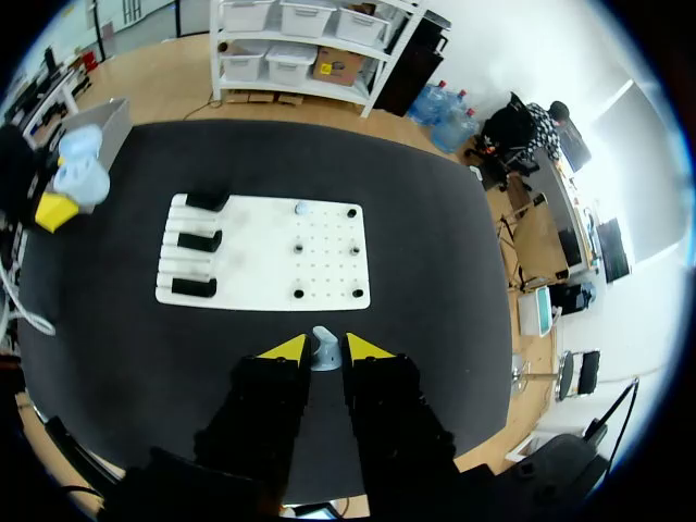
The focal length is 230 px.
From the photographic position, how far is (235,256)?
11.19 inches

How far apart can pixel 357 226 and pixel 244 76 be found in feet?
5.137

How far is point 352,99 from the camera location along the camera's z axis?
1.406m

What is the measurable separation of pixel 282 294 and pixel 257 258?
0.058 meters

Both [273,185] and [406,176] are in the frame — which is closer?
[273,185]

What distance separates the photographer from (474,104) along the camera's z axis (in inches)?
63.23

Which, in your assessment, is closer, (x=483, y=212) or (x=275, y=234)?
(x=275, y=234)

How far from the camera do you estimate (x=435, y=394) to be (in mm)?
299

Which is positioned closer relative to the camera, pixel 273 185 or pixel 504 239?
pixel 273 185

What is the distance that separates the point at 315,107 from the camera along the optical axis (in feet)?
4.795

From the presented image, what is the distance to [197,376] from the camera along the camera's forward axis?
227 millimetres

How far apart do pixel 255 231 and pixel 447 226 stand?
13.72 inches

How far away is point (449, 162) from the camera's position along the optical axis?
1.591 ft

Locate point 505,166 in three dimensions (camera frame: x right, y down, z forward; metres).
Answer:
(1.428, -0.726, 1.426)

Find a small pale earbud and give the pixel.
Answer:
[323, 346]

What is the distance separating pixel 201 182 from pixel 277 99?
59.91 inches

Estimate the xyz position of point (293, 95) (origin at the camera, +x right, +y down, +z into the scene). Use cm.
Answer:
(-30.2, -117.0, 138.4)

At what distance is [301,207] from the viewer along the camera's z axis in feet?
1.010
